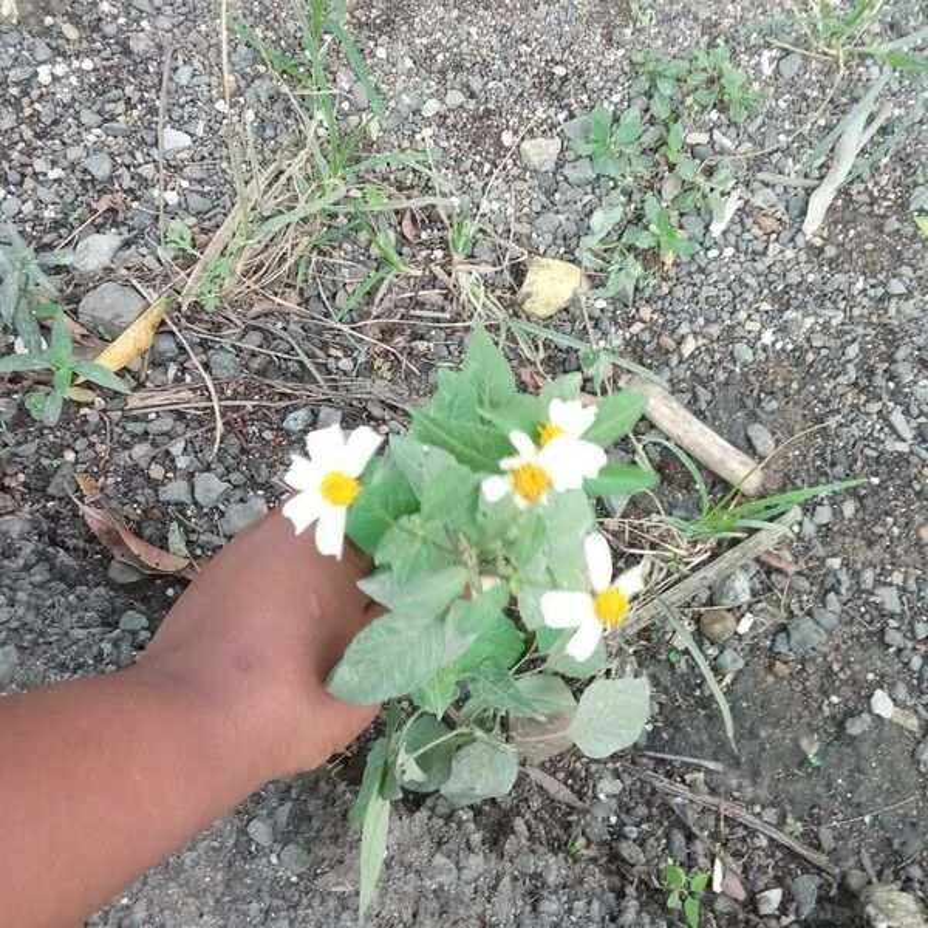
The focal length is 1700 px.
Which one is closer to the lens, the gray rock @ column 110, row 308 or the green leaf @ column 373, row 848, in this image?
=> green leaf
Is the white flower @ column 328, row 483 set back farther from the camera than the wooden stick @ column 713, row 571? (Y/N)
=> N
Where along the depth axis is the fallen leaf @ column 133, row 545, counting from the camera? Report lengths in inches. Just the number.
=> 28.9
What's nearer the camera in this picture, the spot at pixel column 566, row 511 or the spot at pixel column 492, row 780?
=> spot at pixel column 566, row 511
closer one? the spot at pixel column 832, row 31 / the spot at pixel column 81, row 716
=> spot at pixel column 81, row 716
Estimate how far the green leaf @ column 373, row 848 lies from the white flower @ column 328, row 483 in the physical scene. Report lengths in inches. Just the number.
=> 6.7
How far is the fallen leaf @ column 133, row 545 from the wooden stick @ column 713, row 571? Report lengths in inches. Just the number.
=> 10.0
